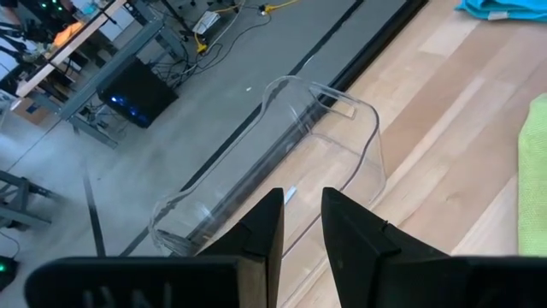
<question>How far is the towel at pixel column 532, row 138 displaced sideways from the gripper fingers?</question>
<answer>Estimate: 24.3 centimetres to the right.</answer>
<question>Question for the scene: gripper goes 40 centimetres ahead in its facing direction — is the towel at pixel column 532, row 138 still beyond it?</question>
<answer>no</answer>
